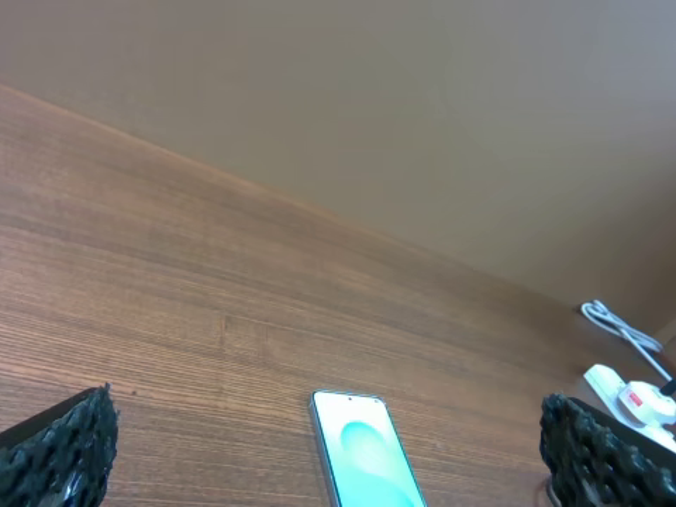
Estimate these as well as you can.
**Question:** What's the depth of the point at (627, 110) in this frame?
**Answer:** Approximately 65.7 cm

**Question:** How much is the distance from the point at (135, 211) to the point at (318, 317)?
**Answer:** Approximately 20.0 cm

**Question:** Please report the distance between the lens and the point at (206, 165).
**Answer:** Approximately 58.4 cm

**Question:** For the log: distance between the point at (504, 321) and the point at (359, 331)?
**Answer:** Approximately 30.0 cm

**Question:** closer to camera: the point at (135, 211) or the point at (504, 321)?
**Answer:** The point at (135, 211)

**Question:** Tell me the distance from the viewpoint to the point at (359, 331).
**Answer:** Approximately 45.5 cm

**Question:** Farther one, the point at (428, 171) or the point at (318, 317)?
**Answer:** The point at (428, 171)

